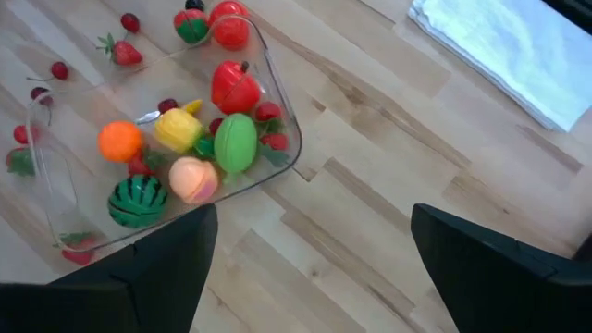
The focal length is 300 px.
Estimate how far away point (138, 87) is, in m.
0.408
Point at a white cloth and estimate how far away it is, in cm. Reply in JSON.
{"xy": [516, 41], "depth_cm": 36.3}
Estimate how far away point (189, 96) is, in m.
0.399
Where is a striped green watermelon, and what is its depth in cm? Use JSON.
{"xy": [139, 197], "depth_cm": 32.7}
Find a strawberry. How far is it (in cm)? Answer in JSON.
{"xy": [126, 56], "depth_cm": 39.3}
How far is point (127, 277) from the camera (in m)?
0.057
